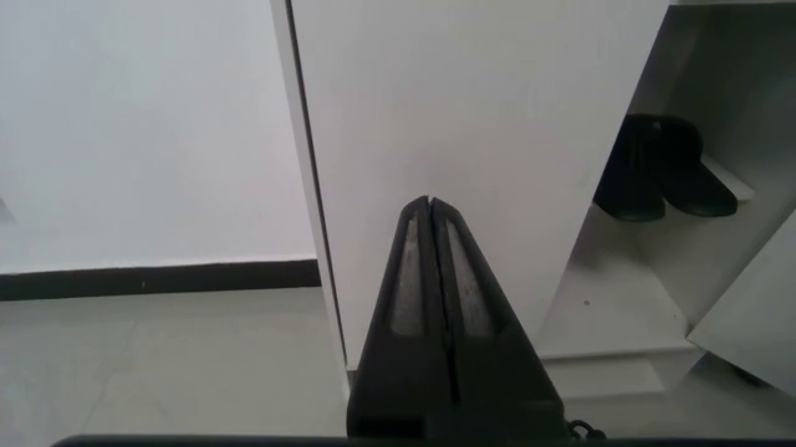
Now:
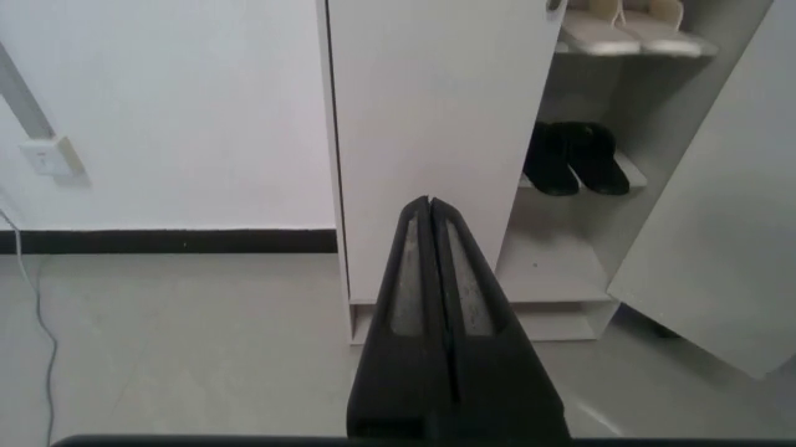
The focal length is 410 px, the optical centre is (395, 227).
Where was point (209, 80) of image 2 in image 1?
[146, 77]
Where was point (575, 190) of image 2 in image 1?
[660, 213]
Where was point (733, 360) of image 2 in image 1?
out of view
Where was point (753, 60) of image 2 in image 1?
out of view
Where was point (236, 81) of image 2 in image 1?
[183, 77]
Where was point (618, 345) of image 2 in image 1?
[696, 401]
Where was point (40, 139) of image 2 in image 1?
out of view
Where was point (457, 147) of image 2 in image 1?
[496, 162]
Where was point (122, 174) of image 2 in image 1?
[52, 203]
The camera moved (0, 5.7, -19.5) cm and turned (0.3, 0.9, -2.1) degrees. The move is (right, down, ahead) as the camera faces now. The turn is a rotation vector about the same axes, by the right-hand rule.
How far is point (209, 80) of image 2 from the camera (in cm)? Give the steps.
Match in image 1: (146, 77)
Lens distortion: small
With the camera's turn undone = (146, 77) rotated by (-0.3, -0.9, 2.1) degrees = (143, 69)
Shift in x = 143 - 209 = -66 px
Pixels from centre = 143 - 395 = -252 px
Depth = (focal length × move right - pixels from centre × move ahead) / shift = (410 × 0 - (-252) × (-19.5)) / (-66) = (0 - 4914) / (-66) = -4914 / (-66) = 74.5 cm
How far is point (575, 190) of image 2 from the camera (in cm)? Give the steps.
Match in image 1: (660, 213)
Lens distortion: small
With the camera's turn undone = (660, 213) rotated by (-0.3, -0.9, 2.1) degrees = (651, 225)
Shift in x = 651 - 575 = 76 px
Pixels from centre = 651 - 395 = 256 px
Depth = (focal length × move right - pixels from centre × move ahead) / shift = (410 × 0 - 256 × (-19.5)) / 76 = (0 - (-4992)) / 76 = 4992 / 76 = 65.7 cm
